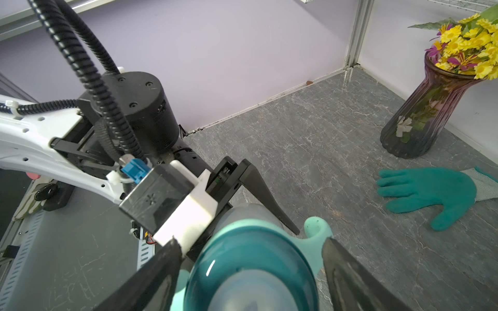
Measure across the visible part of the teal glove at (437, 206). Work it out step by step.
Real span ≈ 13.2 cm
Opposite edges: (437, 167), (437, 230)
Apparent span = 230 − 167 = 63 px
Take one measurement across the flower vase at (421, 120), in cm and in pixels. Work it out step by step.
Real span ≈ 20.2 cm
Opposite edges: (401, 157), (450, 72)
Apparent span = √((450 − 401)² + (157 − 72)²) = 98 px
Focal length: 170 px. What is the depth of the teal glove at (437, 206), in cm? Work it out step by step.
Depth = focal length × real span ÷ apparent span = 170 × 13.2 ÷ 63 = 35.6 cm
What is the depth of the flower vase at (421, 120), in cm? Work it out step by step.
Depth = focal length × real span ÷ apparent span = 170 × 20.2 ÷ 98 = 35.0 cm
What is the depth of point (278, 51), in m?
0.58
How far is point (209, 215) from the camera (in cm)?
10.0
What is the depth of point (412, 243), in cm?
33.5
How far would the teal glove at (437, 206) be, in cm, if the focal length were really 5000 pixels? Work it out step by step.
Depth = focal length × real span ÷ apparent span = 5000 × 13.2 ÷ 63 = 1047.6 cm
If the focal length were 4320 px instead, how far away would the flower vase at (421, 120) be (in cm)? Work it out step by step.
Depth = focal length × real span ÷ apparent span = 4320 × 20.2 ÷ 98 = 890.4 cm
